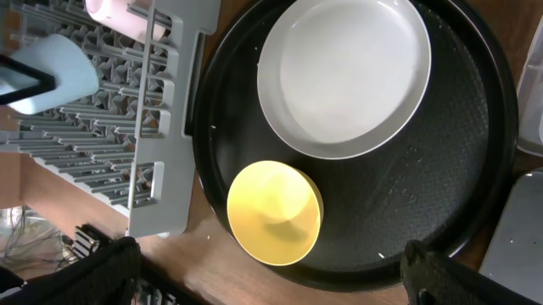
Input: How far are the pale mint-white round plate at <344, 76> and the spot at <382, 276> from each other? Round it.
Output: Roughly 22 centimeters
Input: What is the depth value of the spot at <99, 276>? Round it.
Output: Roughly 7 centimeters
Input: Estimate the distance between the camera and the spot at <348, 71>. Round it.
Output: Roughly 31 centimeters
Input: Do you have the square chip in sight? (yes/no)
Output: No
